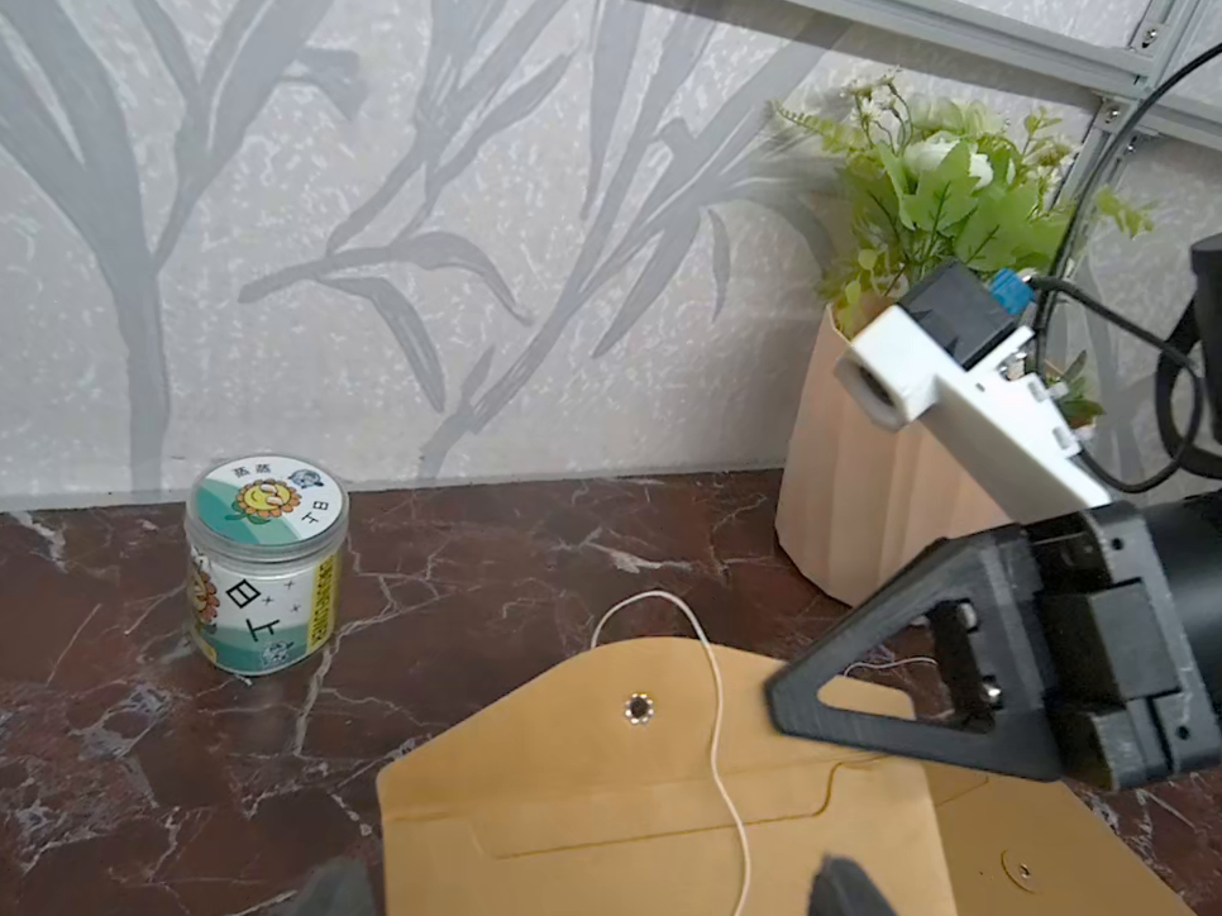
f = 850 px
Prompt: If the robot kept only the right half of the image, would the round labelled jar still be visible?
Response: no

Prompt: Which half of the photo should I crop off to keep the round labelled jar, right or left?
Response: right

